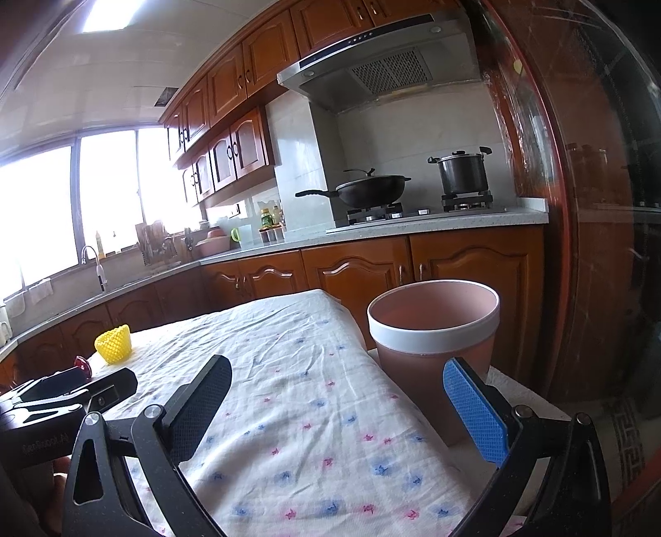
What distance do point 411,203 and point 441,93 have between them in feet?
2.104

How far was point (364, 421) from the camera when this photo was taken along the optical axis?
0.185 metres

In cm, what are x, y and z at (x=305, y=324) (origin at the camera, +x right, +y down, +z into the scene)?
(-5.1, 6.8, 42.3)

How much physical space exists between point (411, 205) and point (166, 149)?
212.3 centimetres

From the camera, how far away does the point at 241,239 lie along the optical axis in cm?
173.2

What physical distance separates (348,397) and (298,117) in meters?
1.384

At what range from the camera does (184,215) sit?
1.968 meters

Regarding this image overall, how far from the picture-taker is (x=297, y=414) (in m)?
0.209

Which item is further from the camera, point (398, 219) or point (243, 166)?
point (243, 166)

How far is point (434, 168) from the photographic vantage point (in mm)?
1117

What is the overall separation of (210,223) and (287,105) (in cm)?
146.2

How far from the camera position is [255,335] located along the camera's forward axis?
41.5 centimetres

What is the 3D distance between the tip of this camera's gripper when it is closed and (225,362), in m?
0.057

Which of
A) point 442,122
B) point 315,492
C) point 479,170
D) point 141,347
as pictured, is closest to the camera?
point 315,492

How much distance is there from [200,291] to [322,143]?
1.163 m

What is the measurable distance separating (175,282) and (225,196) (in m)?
0.869

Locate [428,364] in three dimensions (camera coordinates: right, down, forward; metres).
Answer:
(0.110, 0.095, 0.276)

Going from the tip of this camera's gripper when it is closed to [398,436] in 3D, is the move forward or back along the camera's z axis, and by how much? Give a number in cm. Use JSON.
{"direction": "forward", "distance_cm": 3.1}

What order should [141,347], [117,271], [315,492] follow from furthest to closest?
[117,271]
[141,347]
[315,492]

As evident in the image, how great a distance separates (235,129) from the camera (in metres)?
1.345

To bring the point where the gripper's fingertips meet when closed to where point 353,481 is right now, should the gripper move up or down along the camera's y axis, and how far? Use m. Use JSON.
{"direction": "down", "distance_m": 0.093}

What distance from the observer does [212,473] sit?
0.140 meters

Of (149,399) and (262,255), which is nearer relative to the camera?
(149,399)

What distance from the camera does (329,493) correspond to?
0.123 meters

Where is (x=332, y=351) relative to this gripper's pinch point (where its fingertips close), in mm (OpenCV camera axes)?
(-5, 50, 187)

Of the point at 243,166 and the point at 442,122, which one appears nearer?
the point at 442,122

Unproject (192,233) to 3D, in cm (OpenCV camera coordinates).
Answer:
(-117.2, -40.9, 182.7)
